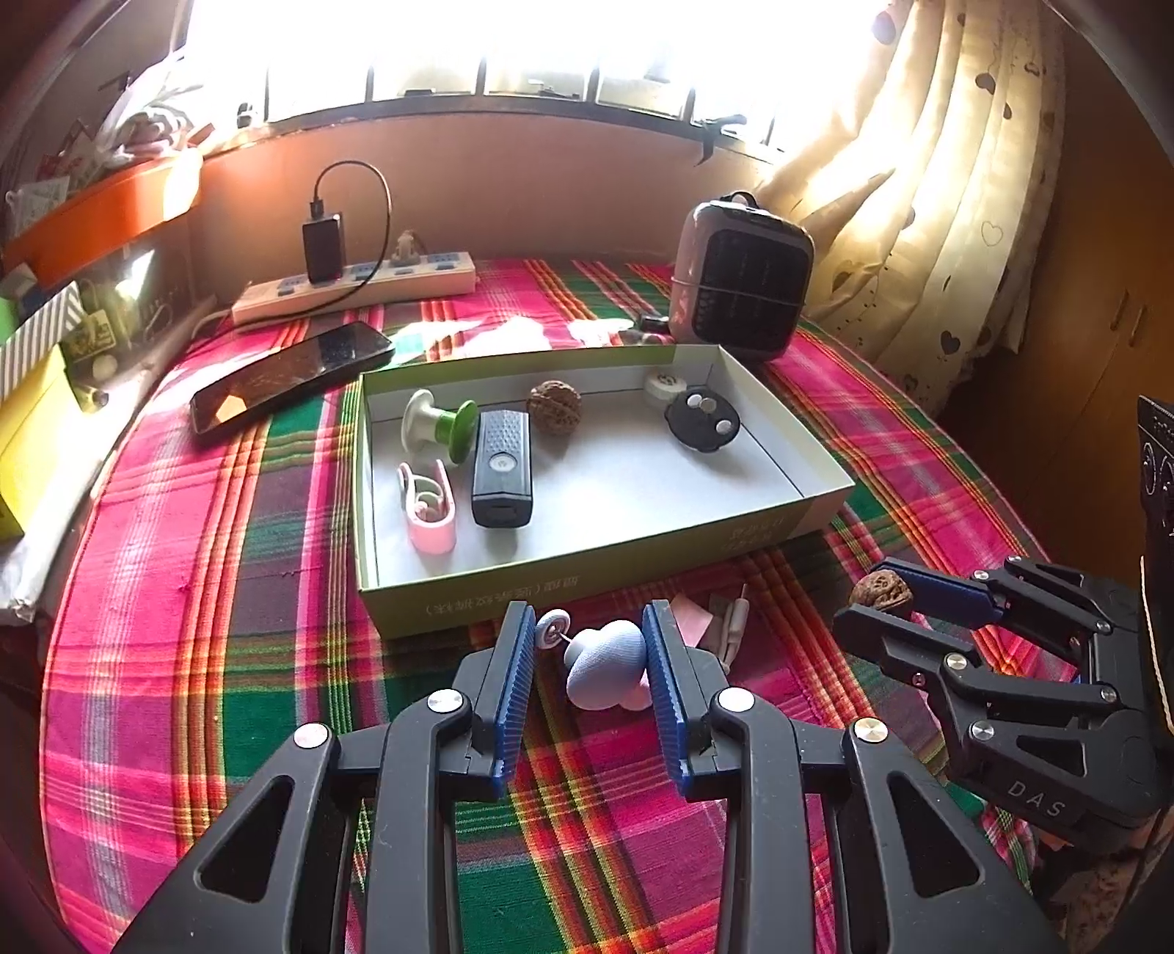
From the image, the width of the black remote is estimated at 0.026 meters.
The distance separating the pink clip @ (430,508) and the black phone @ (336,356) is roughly 0.179 meters.
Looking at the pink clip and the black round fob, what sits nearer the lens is the pink clip.
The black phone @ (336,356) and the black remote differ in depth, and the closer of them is the black remote.
